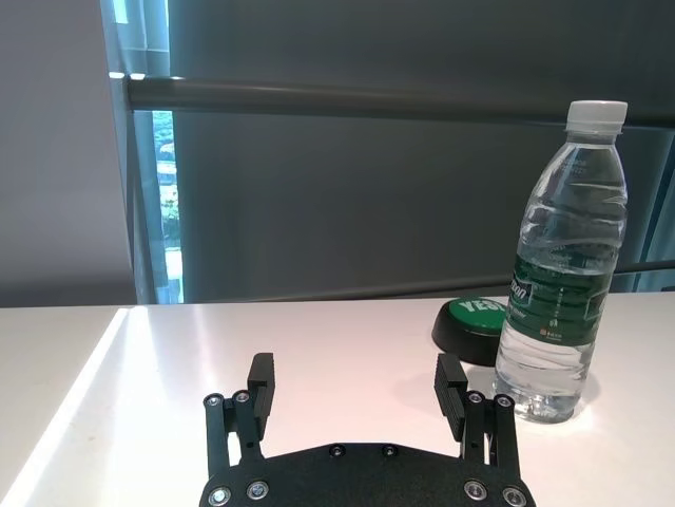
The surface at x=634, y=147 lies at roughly 43 in from the camera.
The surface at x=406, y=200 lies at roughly 38 in from the camera.
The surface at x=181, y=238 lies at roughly 34 in from the camera.
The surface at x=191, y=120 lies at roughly 31 in from the camera.
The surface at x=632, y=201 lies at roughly 45 in from the camera.
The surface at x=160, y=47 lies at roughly 29 in from the camera.
